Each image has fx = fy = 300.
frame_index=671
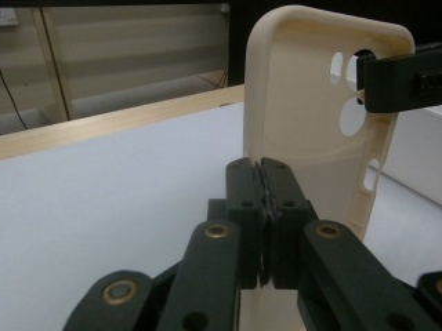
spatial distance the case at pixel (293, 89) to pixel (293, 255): 2.6 inches
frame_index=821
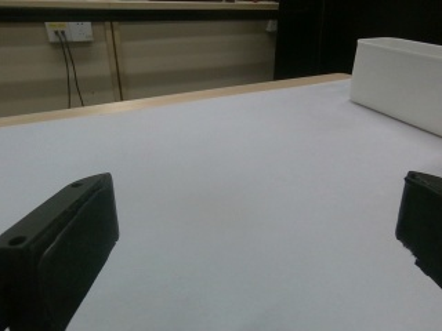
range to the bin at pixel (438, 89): 14.3 inches
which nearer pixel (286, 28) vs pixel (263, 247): pixel (263, 247)
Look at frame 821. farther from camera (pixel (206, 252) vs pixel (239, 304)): pixel (206, 252)
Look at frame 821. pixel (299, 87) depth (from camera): 21.2 inches
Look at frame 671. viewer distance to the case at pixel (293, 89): 4.5 inches
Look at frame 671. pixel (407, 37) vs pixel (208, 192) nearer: pixel (407, 37)
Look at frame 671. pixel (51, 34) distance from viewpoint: 48.4 inches
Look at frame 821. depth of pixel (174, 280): 7.4 inches
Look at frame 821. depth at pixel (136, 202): 10.0 inches
